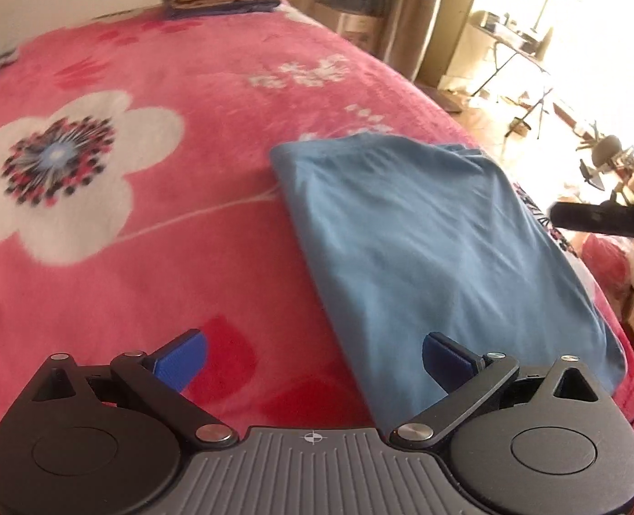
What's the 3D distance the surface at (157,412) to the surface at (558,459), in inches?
3.4 in

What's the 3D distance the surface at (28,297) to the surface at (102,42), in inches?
20.1 in

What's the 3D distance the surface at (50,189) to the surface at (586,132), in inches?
122.4 in

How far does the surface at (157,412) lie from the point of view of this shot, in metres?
0.066 m

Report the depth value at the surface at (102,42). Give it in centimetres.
42.1 cm

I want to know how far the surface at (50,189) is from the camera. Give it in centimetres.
22.1 cm

